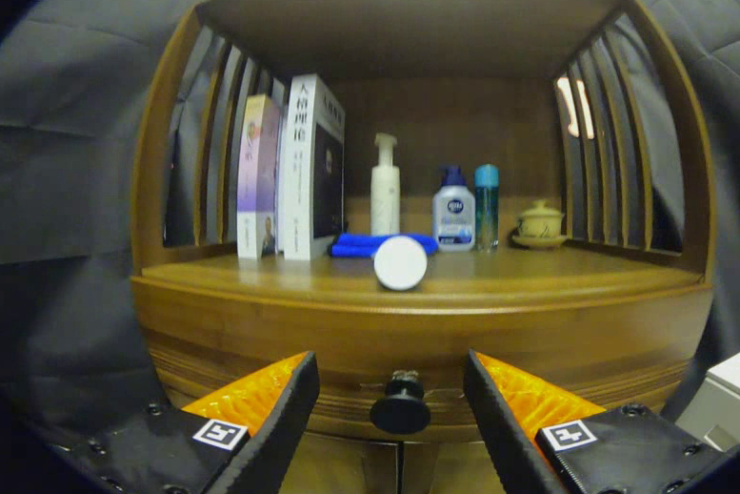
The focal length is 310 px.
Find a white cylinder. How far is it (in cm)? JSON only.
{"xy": [401, 262], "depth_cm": 21.1}
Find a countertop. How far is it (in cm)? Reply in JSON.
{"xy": [545, 275], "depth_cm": 26.1}
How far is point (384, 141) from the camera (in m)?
0.441
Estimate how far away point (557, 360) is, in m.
0.189
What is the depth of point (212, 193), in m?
0.364
